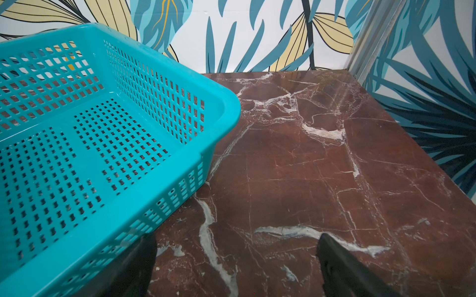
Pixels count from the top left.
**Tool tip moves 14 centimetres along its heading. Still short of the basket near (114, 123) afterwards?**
yes

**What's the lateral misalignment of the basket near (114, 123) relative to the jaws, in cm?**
20.1 centimetres to the left

